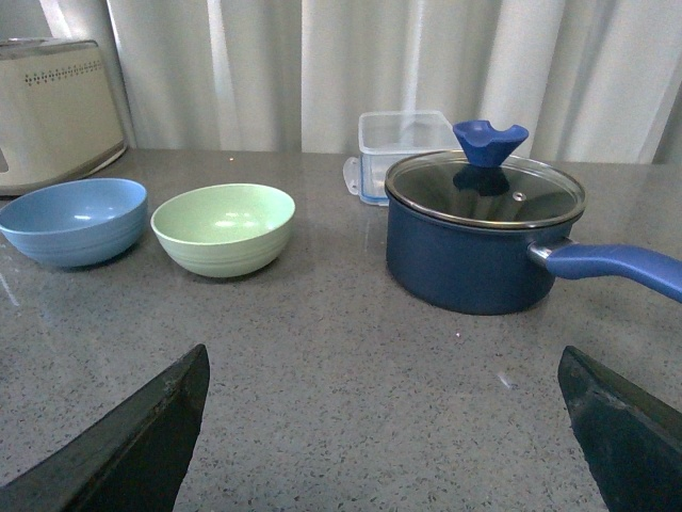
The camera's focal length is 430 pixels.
[request] Which side would I find the green bowl near (221, 229) on relative to my fingers, left or right?
[reply] left
[request] how much further does the gripper need to advance to be level with the green bowl near (221, 229)
Round it.
[reply] 14 in
